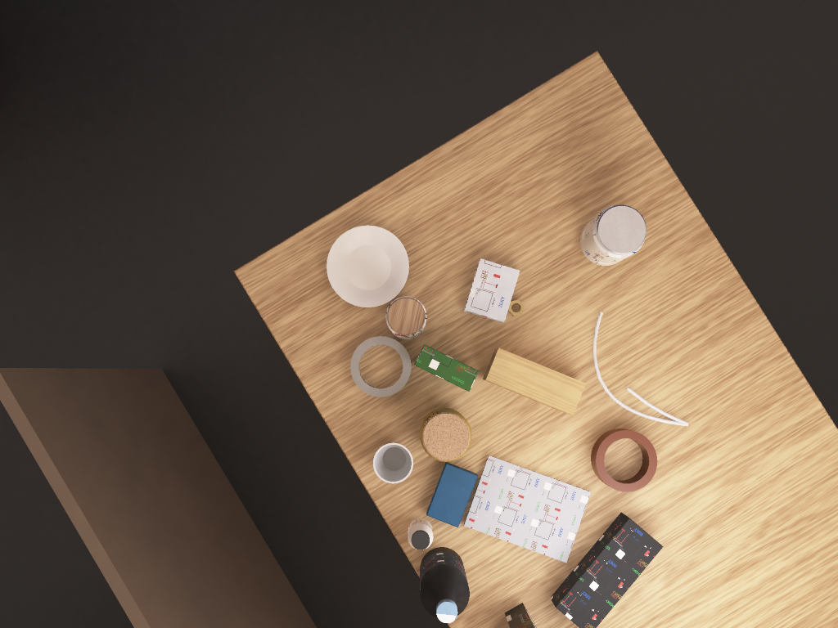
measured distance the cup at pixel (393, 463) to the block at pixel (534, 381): 29 cm
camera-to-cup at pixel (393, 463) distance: 169 cm
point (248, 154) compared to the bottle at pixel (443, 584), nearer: the bottle at pixel (443, 584)
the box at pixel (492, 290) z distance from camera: 169 cm
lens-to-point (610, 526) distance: 168 cm
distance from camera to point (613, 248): 157 cm
